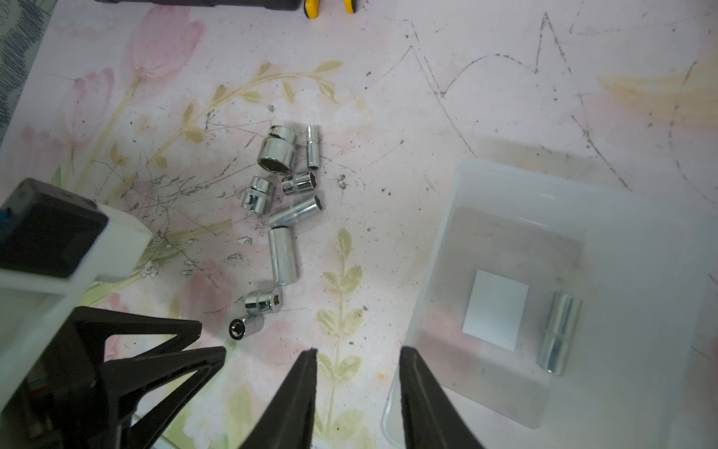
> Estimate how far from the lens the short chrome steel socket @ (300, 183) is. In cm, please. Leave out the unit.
22.4
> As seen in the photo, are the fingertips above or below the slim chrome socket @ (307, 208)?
below
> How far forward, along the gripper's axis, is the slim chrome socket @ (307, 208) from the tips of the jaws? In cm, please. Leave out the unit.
13.9
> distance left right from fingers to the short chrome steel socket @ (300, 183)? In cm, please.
5.1 left
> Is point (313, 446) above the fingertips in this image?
no
